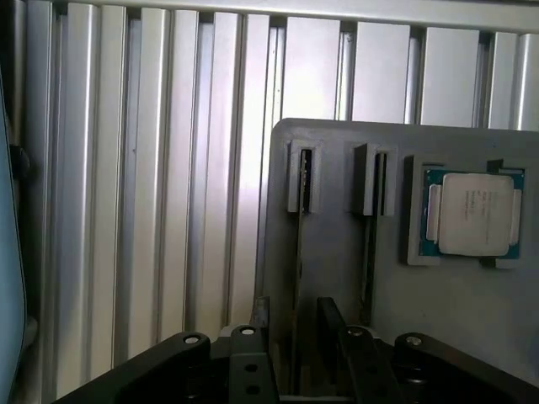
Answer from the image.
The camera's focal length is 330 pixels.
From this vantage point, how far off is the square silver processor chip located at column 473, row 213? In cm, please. Roughly 16.9 cm.
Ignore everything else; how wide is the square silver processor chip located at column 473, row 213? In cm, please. I'd say 4.0 cm.
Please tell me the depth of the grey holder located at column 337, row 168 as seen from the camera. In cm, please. Looks like 18.0 cm.
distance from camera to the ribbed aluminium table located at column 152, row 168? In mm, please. The camera is 188 mm from the ribbed aluminium table located at column 152, row 168.
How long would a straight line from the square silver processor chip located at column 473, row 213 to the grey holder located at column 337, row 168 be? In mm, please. About 73 mm apart.
